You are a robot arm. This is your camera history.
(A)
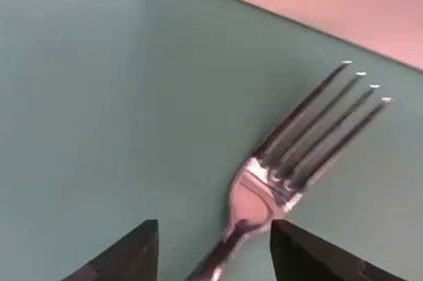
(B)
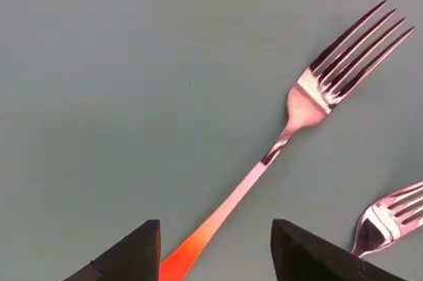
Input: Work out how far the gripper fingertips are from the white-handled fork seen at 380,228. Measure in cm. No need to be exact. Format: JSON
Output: {"value_cm": 10}
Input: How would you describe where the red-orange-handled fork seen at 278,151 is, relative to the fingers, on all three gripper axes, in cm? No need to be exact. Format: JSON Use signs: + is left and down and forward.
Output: {"left_cm": -3, "down_cm": -1, "forward_cm": 6}
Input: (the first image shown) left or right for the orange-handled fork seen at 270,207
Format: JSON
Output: {"value": "right"}
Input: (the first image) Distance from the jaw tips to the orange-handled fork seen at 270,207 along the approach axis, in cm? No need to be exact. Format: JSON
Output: {"value_cm": 2}
